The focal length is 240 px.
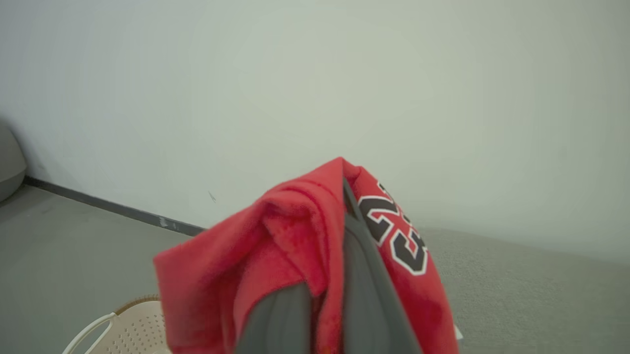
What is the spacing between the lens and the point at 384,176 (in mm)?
521

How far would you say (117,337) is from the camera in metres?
0.411

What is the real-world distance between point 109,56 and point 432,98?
72.7 centimetres

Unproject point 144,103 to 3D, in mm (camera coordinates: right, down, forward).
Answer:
(-423, -176, 592)

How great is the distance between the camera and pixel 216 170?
0.633 meters

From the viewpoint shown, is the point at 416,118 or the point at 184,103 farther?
the point at 184,103

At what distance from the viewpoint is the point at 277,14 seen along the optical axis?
431mm

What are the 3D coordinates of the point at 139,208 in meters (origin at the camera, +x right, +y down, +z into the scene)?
(-0.575, 0.109, 0.781)

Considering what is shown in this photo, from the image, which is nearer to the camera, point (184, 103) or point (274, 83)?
point (274, 83)

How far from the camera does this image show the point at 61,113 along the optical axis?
678 mm

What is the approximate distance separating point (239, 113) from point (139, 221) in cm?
57.3

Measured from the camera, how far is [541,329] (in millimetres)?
242

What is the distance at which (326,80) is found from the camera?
463 mm

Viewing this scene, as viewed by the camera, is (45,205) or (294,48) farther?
(45,205)

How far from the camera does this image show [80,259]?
64.3 centimetres

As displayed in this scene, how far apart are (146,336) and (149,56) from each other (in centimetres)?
59.0

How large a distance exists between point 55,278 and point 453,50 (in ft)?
3.361
